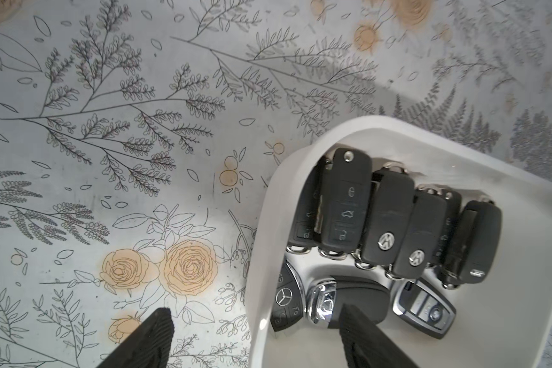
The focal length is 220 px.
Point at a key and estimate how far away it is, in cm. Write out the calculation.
Pixel: (422, 307)
Edges: (412, 325), (436, 290)
Size in the image = √((436 − 412)² + (325 − 290)²) = 42 px
Physical size ≈ 3.7 cm
Distance = focal length × physical size ÷ size in the image = 220 × 3.7 ÷ 42 = 19.4 cm
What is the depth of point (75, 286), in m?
0.136
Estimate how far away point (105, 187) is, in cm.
13.5
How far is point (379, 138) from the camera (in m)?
0.123
